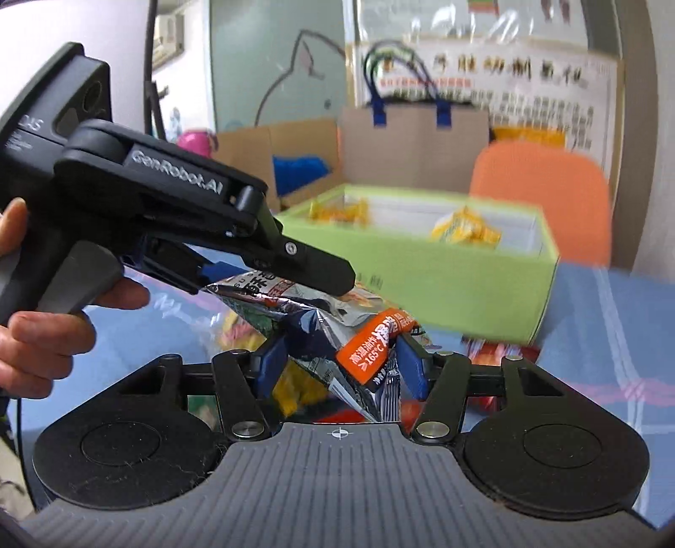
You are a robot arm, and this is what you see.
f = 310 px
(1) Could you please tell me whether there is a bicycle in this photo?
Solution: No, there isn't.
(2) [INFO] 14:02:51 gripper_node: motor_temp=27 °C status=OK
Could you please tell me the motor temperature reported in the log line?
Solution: 27 °C
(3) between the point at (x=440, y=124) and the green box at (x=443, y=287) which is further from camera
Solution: the point at (x=440, y=124)
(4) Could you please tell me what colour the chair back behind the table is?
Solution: The chair back is orange.
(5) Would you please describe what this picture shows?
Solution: A hand holds a black gripper device over a table with a blue cloth, with a shiny packet between the jaws and an open box of wrapped items behind it.
